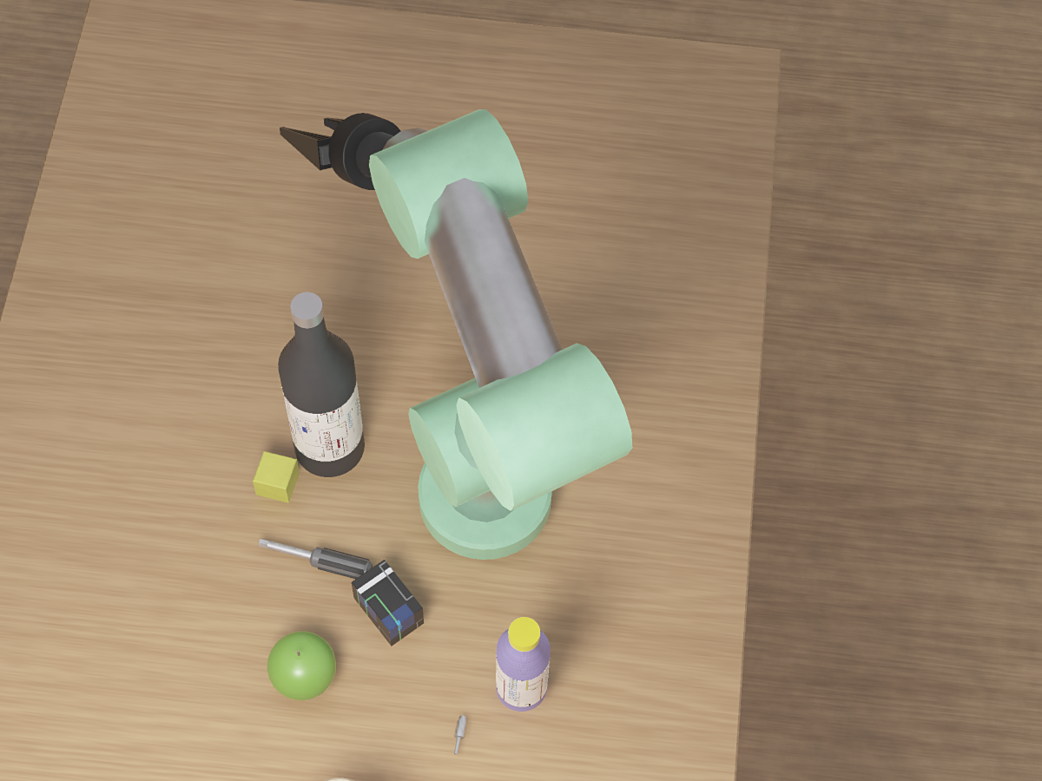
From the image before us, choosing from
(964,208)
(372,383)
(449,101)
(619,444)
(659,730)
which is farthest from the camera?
(964,208)

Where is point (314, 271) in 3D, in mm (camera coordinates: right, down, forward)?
(-236, -136, 2153)

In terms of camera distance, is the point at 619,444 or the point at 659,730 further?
the point at 659,730

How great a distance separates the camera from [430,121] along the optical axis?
2254mm

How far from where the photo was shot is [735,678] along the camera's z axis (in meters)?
1.934

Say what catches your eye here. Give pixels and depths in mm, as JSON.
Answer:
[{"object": "bottle", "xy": [320, 393], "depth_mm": 1865}]

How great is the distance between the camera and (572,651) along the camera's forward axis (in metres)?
1.945

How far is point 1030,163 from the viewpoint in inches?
118.87

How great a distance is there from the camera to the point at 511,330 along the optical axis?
1.661m

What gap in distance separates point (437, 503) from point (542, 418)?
1.350 feet

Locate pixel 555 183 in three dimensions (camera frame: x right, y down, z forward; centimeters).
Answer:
(4.0, -24.3, 221.5)

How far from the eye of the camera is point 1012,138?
3042 millimetres

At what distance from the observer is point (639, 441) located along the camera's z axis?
205.9cm

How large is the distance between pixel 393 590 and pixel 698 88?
29.83 inches

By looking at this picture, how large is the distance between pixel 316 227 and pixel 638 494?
49.5 centimetres

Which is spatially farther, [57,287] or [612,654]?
[57,287]

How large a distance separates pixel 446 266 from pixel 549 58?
651 millimetres

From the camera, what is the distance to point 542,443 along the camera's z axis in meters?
1.594
